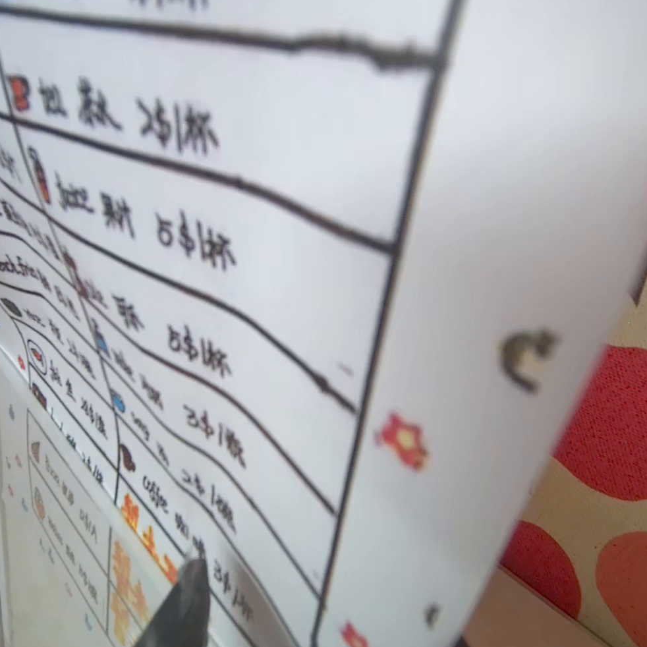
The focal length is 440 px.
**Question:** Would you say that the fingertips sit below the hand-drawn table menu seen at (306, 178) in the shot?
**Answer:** Yes.

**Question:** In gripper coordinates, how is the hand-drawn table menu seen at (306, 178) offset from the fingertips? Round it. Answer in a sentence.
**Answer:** Move 0 inches right, 3 inches up and 0 inches back.

